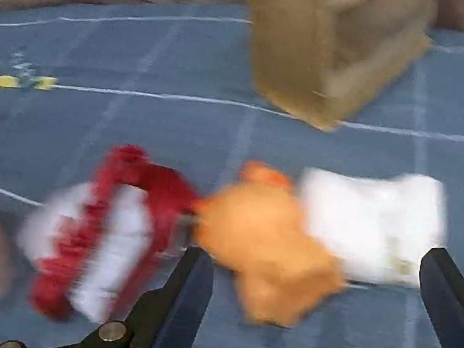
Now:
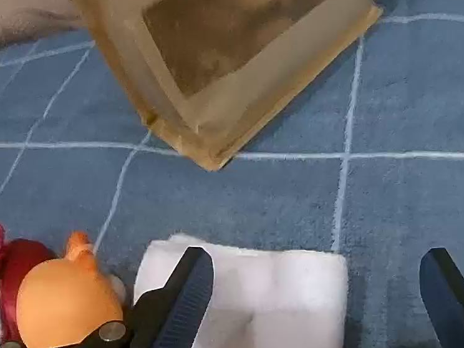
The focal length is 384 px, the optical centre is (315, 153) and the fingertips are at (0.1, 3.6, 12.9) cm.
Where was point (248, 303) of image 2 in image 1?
[386, 206]
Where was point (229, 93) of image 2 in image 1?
[351, 78]
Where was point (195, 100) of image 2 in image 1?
[337, 78]
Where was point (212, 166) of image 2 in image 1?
[325, 128]
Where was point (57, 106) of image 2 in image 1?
[155, 65]
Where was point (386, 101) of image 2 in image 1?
[441, 102]
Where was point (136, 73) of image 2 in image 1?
[282, 50]
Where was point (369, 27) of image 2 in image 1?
[423, 51]
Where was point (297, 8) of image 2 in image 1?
[393, 29]
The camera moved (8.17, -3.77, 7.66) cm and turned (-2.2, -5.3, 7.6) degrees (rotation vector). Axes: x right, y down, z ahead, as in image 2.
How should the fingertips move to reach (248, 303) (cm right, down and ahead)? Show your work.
Same point in image 1: (386, 206)
Lens distortion: noticeable, but triangulation still works here
Corrected for the turn = (386, 206) rotated by (2.2, 5.3, -7.6) degrees = (429, 180)
Parallax in x = 429 - 248 = 181 px
Pixels from centre = 429 - 315 = 114 px
Depth = (focal length · move right - pixels from centre · move ahead) / parallax = (384 · 8.17 - 114 · 7.66) / 181 = (3137.28 - 873.24) / 181 = 2264.04 / 181 = 12.5 cm
Right of the camera ≈ -2.3 cm
Down from the camera ≈ 5.2 cm
From the fingertips = (right, down, depth) - fingertips = (-2.3, 5.2, 12.5) - (0.1, 3.6, 12.9) = (-2.4, 1.6, -0.4) cm
Between the fingers? maybe
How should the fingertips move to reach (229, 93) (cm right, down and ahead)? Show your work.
Same point in image 1: (351, 78)
Lens distortion: small
Corrected for the turn = (351, 78) rotated by (2.2, 5.3, -7.6) degrees = (376, 55)
Parallax in x = 376 - 229 = 147 px
Pixels from centre = 376 - 315 = 61 px
Depth = (focal length · move right - pixels from centre · move ahead) / parallax = (384 · 8.17 - 61 · 7.66) / 147 = (3137.28 - 467.26) / 147 = 2670.02 / 147 = 18.2 cm
Right of the camera = (x - centre x) · depth / focal length = (229 - 315) · 18.2 / 384 = -4.1 cm
Down from the camera = (y - centre y) · depth / focal length = (93 - 153) · 18.2 / 384 = -2.8 cm
From the fingertips = (right, down, depth) - fingertips = (-4.1, -2.8, 18.2) - (0.1, 3.6, 12.9) = (-4.2, -6.4, 5.3) cm
Between the fingers? no
